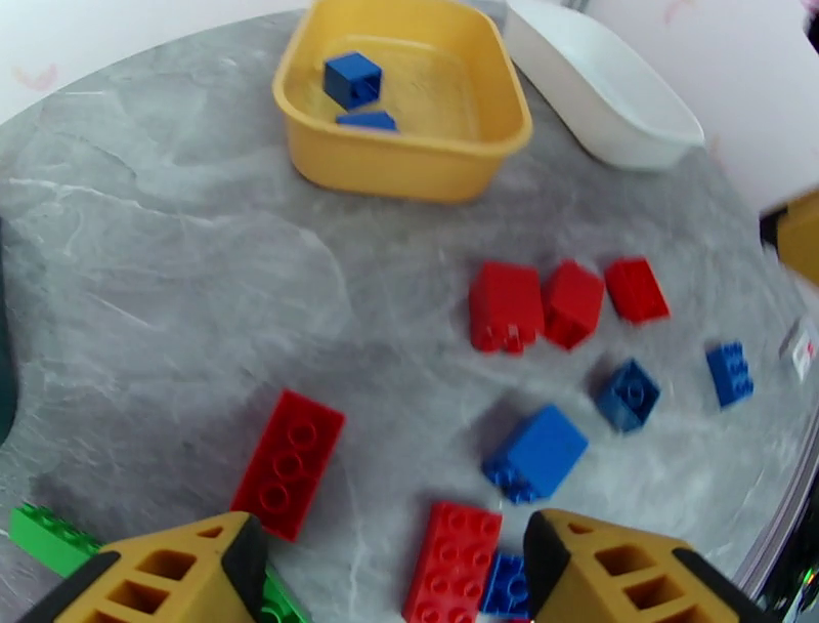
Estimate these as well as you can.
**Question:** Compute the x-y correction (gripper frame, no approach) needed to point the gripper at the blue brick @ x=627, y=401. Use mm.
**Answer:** The alignment correction needed for the blue brick @ x=627, y=401 in gripper coordinates is 134 millimetres right and 60 millimetres down.

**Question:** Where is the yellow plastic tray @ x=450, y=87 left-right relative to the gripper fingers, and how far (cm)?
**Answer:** The left/right displacement of the yellow plastic tray @ x=450, y=87 relative to the tool tip is 4.8 centimetres right.

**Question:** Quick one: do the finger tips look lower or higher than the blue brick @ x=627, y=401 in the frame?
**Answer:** The finger tips are lower in the frame.

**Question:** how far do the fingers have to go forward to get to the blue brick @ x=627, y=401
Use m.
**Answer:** The fingertips would draw level with the blue brick @ x=627, y=401 after a forward move of 0.118 metres.

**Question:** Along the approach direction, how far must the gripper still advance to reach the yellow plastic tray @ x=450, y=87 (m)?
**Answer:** Looking down the gripper's axis, the fingertips are behind the yellow plastic tray @ x=450, y=87 by 0.344 metres.

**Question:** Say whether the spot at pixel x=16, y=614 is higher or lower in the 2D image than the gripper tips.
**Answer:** In the 2D image, the spot at pixel x=16, y=614 appears lower than the gripper tips.

